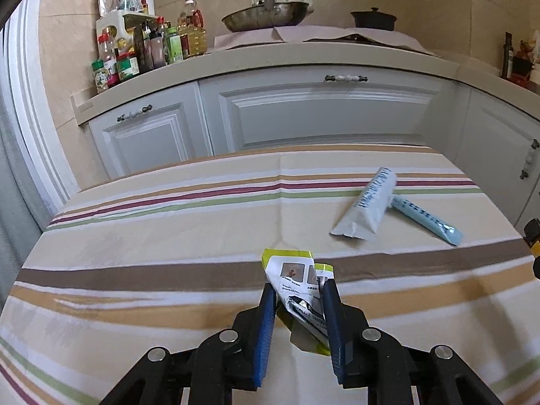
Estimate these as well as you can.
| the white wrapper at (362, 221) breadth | 31mm |
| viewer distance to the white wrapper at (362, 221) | 217mm |
